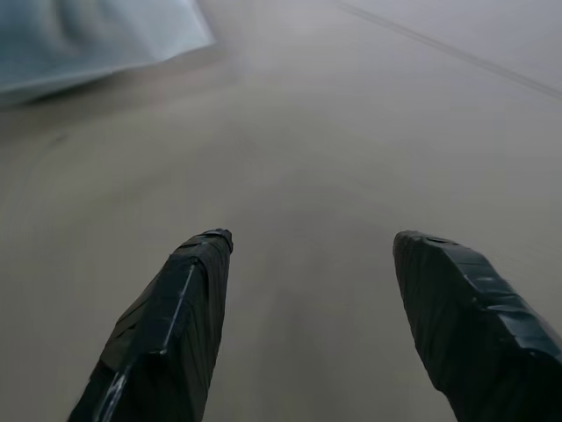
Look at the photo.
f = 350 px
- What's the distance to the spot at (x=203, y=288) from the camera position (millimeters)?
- About 70 millimeters.
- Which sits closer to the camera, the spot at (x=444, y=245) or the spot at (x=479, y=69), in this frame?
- The spot at (x=444, y=245).
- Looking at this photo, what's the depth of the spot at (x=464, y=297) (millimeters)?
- About 65 millimeters.
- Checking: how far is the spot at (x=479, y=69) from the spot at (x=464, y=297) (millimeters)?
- About 221 millimeters.
